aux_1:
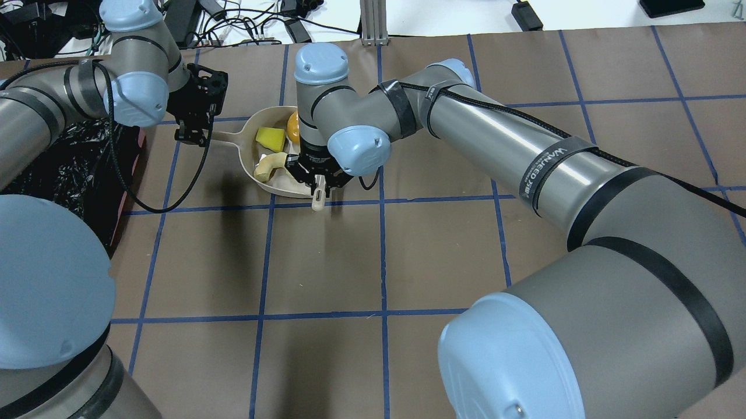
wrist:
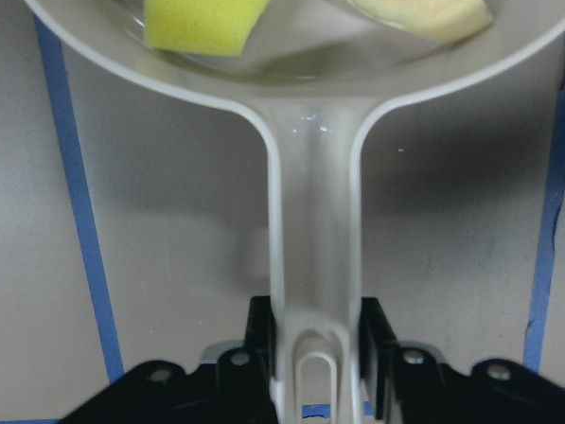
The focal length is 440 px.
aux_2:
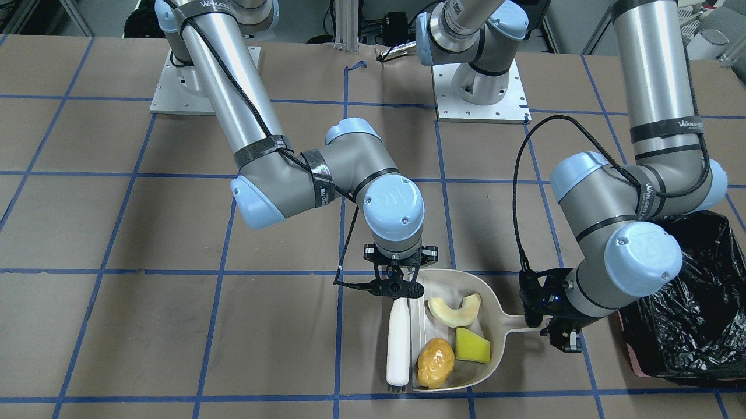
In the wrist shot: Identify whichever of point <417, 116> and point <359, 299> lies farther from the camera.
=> point <417, 116>
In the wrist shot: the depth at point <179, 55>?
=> 18.8 centimeters
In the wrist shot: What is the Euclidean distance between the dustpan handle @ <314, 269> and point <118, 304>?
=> 13.2 centimeters
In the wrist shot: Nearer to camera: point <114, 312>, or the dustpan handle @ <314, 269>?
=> the dustpan handle @ <314, 269>
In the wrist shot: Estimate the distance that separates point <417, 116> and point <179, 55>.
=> 11.2 centimeters
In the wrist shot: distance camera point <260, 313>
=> 13.9 centimeters
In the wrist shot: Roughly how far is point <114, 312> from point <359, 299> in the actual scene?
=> 14.9 centimeters
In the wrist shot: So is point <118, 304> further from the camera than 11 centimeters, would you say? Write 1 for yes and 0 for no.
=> 1
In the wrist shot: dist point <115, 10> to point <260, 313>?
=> 13.2 centimeters
